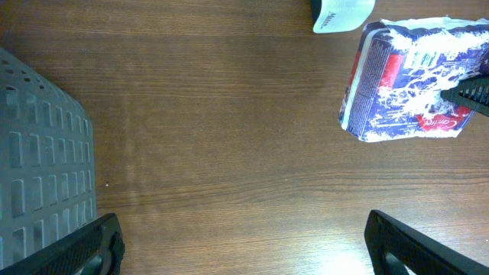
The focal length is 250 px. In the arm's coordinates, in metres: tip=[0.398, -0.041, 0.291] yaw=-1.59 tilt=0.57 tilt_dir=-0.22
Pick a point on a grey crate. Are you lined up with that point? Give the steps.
Grey crate: pixel (48, 203)
Going straight down, the gripper lands at: (220, 179)
Offset right in the image ≈ -0.164 m
Offset up in the image ≈ -0.015 m
Image right, in the arm's axes = (cos(yaw), sin(yaw)) = (cos(-1.59), sin(-1.59)) = (-0.019, -1.000)
Image up, in the arm's axes = (-sin(yaw), cos(yaw)) = (1.000, -0.019)
Move = offset right × image right + offset up × image up = -0.164 × (-0.019, -1.000) + (-0.015) × (1.000, -0.019) = (-0.012, 0.164) m
Target = tip + move = (0.398, -0.041) + (-0.012, 0.164) = (0.386, 0.123) m
Length of the move = √((-0.012)² + 0.164²) = 0.164 m
Lined up (within 0.02 m)? 0.164 ≥ 0.02, so no
